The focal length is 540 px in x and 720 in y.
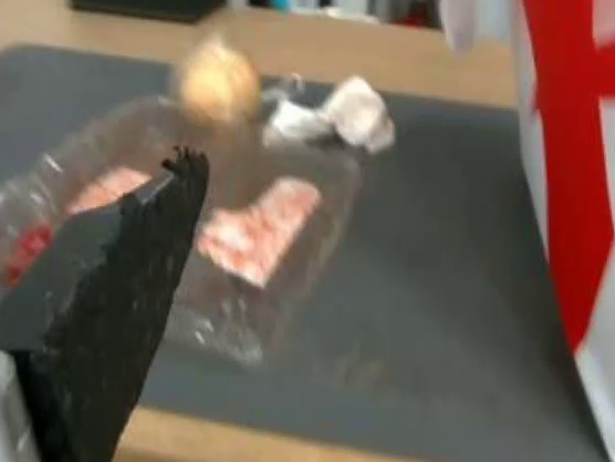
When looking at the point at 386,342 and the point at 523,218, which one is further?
the point at 523,218

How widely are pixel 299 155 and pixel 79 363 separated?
1.336ft

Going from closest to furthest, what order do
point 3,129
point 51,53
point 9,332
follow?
point 9,332, point 3,129, point 51,53

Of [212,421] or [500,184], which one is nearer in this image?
[212,421]

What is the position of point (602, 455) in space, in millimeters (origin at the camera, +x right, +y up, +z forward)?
(154, -89, 268)

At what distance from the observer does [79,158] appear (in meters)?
0.435

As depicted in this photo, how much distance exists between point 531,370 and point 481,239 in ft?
0.351

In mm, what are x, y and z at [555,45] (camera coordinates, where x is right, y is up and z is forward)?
(126, 70, 253)

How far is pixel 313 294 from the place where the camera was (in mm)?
360

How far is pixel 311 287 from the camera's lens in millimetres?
366

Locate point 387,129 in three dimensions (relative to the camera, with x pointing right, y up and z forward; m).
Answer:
(0.079, 0.074, 0.512)

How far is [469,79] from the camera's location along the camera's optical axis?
651mm

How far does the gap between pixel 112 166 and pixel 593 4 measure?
1.171 ft

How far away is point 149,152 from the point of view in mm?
469

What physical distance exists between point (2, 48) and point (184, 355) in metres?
0.537

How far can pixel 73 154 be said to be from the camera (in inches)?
17.14

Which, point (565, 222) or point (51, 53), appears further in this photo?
point (51, 53)

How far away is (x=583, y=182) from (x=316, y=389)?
0.540 feet

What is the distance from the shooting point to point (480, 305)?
34.8 cm

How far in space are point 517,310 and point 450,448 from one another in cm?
10.2

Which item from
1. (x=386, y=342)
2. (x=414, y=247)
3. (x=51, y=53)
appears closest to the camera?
(x=386, y=342)

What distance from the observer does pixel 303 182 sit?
1.487 ft

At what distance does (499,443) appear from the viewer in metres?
0.277
